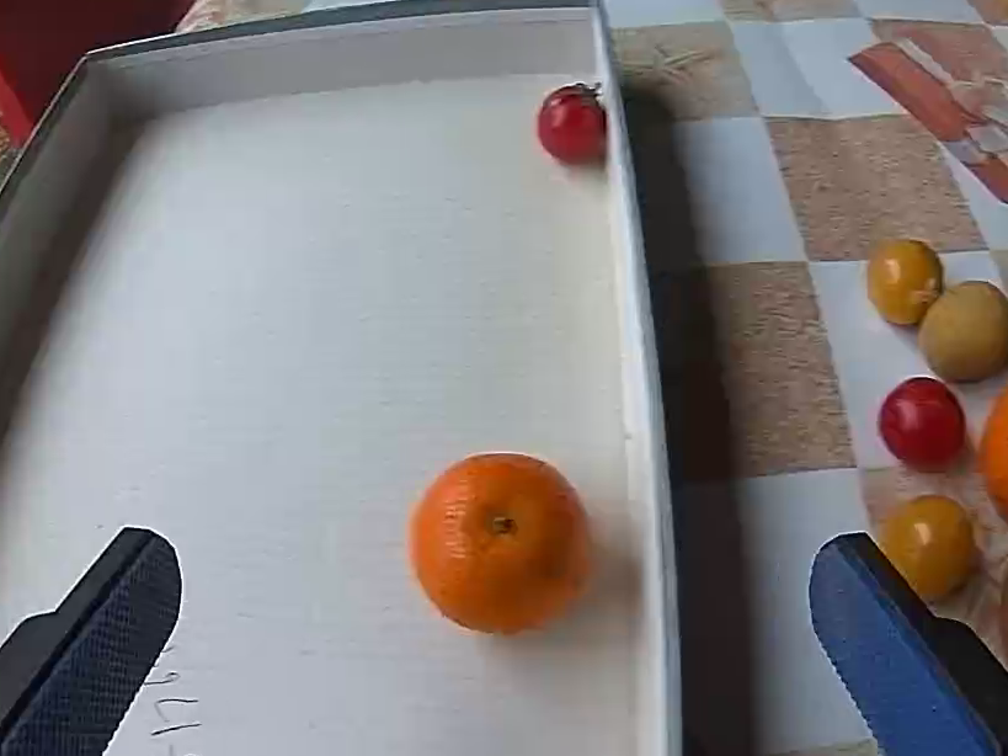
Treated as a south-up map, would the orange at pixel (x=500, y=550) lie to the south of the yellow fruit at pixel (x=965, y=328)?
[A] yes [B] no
[B] no
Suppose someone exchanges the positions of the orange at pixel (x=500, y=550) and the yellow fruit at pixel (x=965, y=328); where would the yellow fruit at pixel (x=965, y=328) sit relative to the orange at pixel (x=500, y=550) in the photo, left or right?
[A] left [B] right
[A] left
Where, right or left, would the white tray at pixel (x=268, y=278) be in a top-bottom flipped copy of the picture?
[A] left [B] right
[A] left
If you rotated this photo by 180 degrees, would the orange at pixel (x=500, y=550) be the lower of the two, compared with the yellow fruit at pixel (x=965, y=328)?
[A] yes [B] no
[B] no
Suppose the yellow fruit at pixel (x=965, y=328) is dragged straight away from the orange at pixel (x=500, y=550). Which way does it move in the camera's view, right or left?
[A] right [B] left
[A] right
